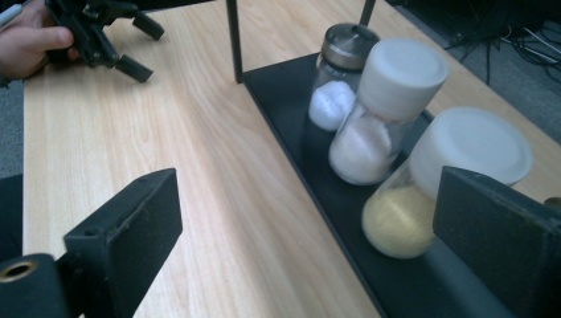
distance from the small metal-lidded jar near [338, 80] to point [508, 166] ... 17.1 cm
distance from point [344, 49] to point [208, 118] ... 18.8 cm
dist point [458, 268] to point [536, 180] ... 17.8 cm
